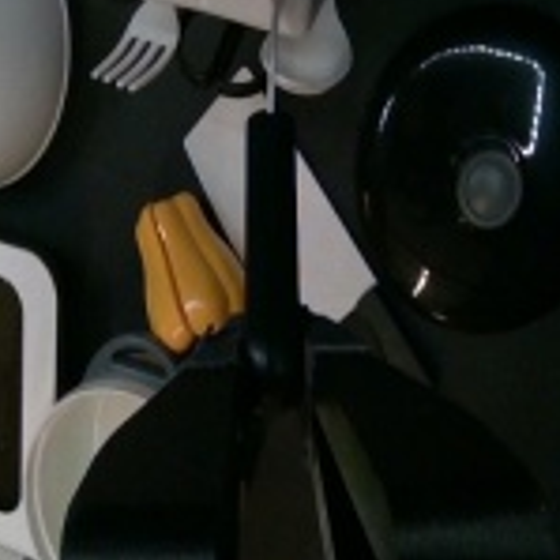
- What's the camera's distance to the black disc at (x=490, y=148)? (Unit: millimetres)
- Close to 252 mm.
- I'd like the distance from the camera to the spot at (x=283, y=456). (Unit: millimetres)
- Roughly 328 mm.
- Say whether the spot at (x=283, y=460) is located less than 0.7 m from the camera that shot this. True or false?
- True
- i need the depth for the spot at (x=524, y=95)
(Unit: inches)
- Approximately 9.9 in.
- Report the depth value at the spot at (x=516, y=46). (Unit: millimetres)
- Maybe 250 mm.
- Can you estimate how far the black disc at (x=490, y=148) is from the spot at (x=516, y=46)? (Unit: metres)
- Estimated: 0.033 m.
